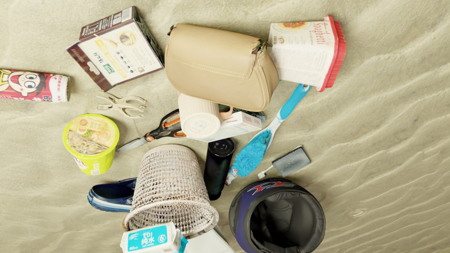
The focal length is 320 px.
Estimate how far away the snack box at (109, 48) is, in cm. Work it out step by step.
Opposite edges: (79, 65), (152, 34)
Physical size ≈ 14.0 cm
Apparent size = √((152 - 79)² + (65 - 34)²) = 79 px
Depth = focal length × physical size / apparent size = 320 × 14.0 / 79 = 56.7 cm
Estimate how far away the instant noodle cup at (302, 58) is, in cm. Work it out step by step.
Opposite edges: (268, 50), (345, 50)
Physical size ≈ 14.4 cm
Apparent size = 345 - 268 = 77 px
Depth = focal length × physical size / apparent size = 320 × 14.4 / 77 = 59.8 cm
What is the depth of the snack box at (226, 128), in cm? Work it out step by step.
Opposite edges: (186, 137), (260, 119)
Physical size ≈ 17.3 cm
Apparent size = √((260 - 186)² + (137 - 119)²) = 76 px
Depth = focal length × physical size / apparent size = 320 × 17.3 / 76 = 72.8 cm
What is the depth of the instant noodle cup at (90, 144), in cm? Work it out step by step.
Opposite edges: (90, 113), (91, 175)
Physical size ≈ 14.0 cm
Apparent size = √((91 - 90)² + (175 - 113)²) = 62 px
Depth = focal length × physical size / apparent size = 320 × 14.0 / 62 = 72.3 cm
